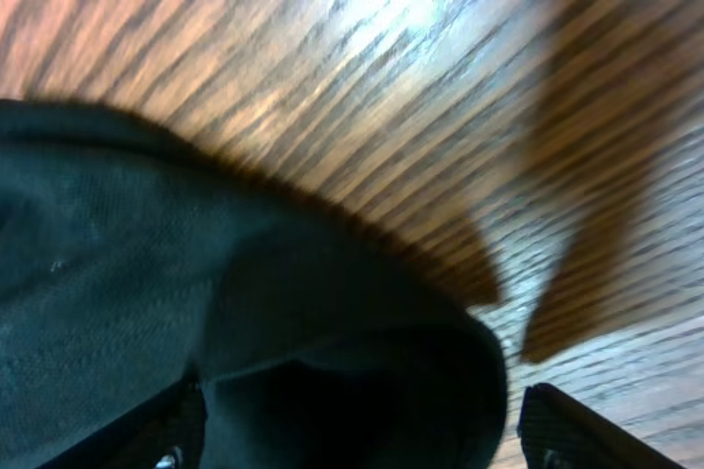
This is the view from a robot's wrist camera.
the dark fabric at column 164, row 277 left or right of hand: Left
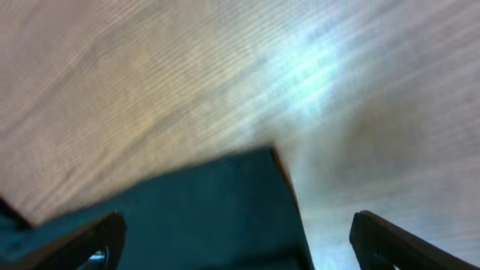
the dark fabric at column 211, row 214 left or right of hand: Left
